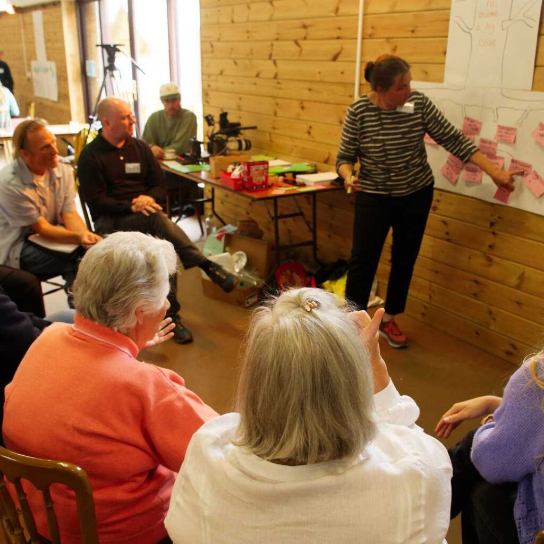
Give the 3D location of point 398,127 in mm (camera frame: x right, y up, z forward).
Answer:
(618, 709, 2664)

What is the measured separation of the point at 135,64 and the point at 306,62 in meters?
2.93

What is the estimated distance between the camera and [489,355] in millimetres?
2947

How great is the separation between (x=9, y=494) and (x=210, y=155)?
11.2ft

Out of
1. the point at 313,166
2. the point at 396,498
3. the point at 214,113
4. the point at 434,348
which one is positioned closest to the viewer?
the point at 396,498

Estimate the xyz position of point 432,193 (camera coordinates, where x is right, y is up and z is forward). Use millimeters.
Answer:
(842, 414, 2850)

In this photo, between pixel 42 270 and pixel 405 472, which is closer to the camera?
pixel 405 472

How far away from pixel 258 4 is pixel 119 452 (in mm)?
3686

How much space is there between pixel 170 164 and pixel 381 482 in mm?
3782

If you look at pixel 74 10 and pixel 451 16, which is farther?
pixel 74 10

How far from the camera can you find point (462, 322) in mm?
3082

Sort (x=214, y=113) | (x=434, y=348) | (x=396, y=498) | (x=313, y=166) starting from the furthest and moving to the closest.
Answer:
(x=214, y=113)
(x=313, y=166)
(x=434, y=348)
(x=396, y=498)

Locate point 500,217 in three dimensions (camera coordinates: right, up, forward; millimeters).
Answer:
(1152, 277, 2738)

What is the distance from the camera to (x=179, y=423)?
3.81 feet

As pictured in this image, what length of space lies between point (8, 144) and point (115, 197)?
383 centimetres

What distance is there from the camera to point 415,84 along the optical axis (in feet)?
9.76

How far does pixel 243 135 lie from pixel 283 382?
3812 mm

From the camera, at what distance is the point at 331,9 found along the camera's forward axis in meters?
3.39

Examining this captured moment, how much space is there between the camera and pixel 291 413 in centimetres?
79

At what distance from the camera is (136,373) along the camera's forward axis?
3.82 feet

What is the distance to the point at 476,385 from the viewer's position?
8.77ft

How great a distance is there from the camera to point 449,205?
3.00 metres

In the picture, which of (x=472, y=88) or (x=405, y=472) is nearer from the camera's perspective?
(x=405, y=472)
